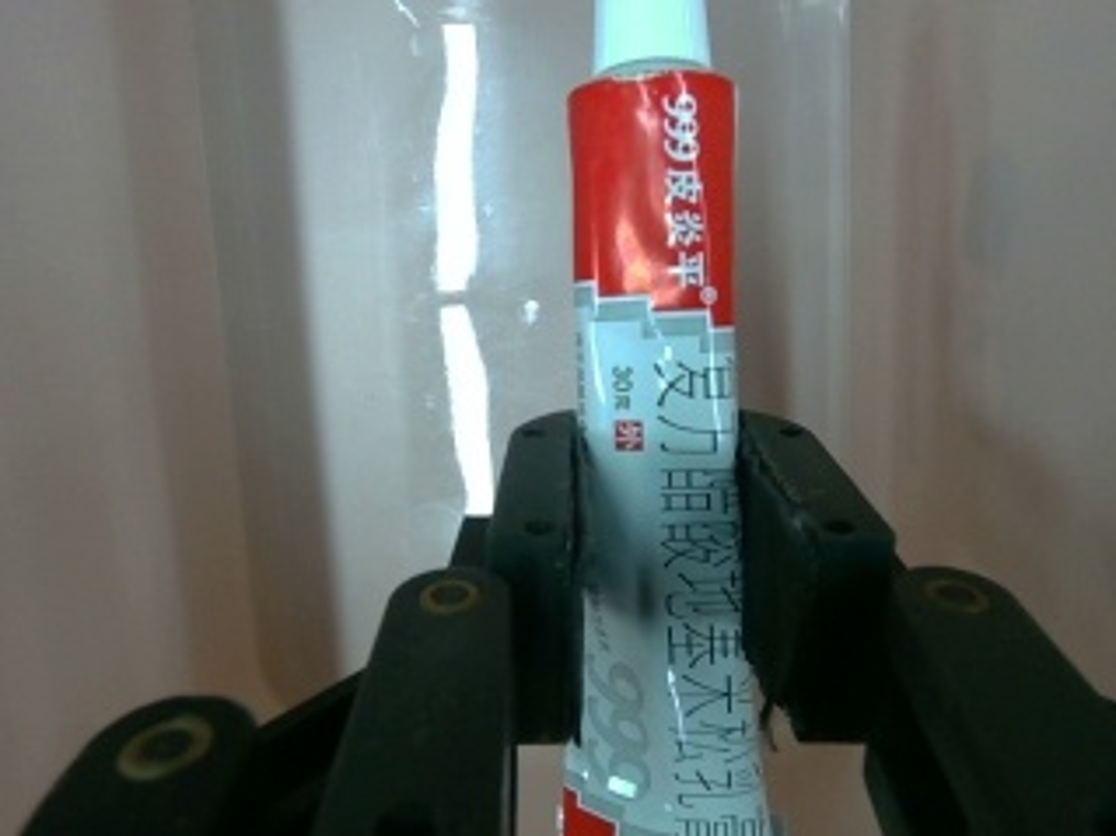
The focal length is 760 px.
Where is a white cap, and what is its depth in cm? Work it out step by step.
Location: (659, 40)
Edge pixels: (596, 36), (704, 36)
Span in pixels = 704 - 596 = 108 px
True span ~ 1.4 cm
Distance = focal length * true span / span in pixels = 760 * 1.4 / 108 = 9.9 cm
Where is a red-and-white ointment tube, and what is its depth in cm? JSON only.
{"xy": [662, 778], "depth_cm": 9.5}
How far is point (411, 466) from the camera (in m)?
0.180
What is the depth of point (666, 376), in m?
0.095
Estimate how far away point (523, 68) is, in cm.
16.6
